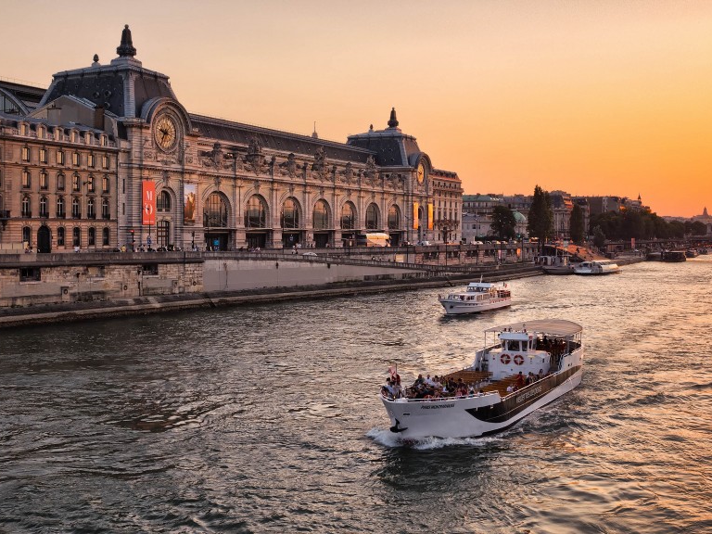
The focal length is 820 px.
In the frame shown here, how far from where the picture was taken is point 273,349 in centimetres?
5180

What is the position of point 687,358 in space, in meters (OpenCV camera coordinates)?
(20.55, 5.66, 50.52)

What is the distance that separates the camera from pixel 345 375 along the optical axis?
4367 cm

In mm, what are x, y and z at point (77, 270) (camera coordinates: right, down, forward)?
(-22385, 264, 66444)

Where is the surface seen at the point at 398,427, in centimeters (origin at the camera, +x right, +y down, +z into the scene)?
(161, 613, 3127)

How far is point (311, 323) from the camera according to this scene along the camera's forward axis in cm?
6527

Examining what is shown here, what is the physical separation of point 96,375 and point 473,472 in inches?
892

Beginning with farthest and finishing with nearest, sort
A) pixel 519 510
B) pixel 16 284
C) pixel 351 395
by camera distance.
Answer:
pixel 16 284
pixel 351 395
pixel 519 510

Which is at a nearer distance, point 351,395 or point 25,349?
point 351,395

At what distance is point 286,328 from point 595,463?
114 feet

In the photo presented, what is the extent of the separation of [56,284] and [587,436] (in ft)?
151

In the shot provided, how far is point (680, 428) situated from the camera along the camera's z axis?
34.1m

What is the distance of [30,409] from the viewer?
35.8m

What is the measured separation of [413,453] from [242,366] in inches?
700

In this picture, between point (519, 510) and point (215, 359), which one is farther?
point (215, 359)

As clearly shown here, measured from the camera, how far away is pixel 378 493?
2657cm

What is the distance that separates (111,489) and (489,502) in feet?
39.8

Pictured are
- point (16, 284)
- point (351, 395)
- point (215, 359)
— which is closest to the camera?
point (351, 395)

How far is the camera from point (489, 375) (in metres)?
37.5

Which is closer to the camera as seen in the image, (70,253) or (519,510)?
(519,510)

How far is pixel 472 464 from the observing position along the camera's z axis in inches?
1160

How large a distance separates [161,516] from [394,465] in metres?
8.51

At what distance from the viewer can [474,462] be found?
2975 centimetres
